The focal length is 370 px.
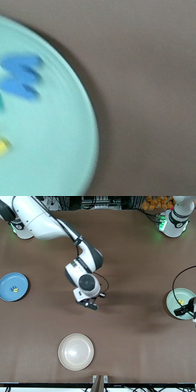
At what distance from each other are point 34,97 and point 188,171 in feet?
0.496

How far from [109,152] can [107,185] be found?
0.034 meters

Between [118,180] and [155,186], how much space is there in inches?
1.38

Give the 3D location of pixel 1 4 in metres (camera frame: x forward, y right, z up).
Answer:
(0.298, -0.078, 0.075)

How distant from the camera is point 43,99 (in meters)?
0.314

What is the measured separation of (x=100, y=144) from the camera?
0.326m

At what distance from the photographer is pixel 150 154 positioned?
325 millimetres

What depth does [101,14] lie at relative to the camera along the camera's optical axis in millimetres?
294

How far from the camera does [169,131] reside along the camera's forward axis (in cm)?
31.7

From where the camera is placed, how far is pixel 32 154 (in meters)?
0.330

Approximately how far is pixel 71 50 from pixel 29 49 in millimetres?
34

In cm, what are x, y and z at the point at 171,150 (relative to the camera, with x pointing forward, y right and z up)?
(32.1, 6.5, -4.7)

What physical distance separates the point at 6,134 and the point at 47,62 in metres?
0.078

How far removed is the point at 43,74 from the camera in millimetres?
307

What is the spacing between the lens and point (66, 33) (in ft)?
0.986

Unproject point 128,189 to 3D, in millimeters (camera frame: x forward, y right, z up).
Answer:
(336, 29, -86)

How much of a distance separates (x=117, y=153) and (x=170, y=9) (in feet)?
0.429

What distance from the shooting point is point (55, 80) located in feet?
1.006
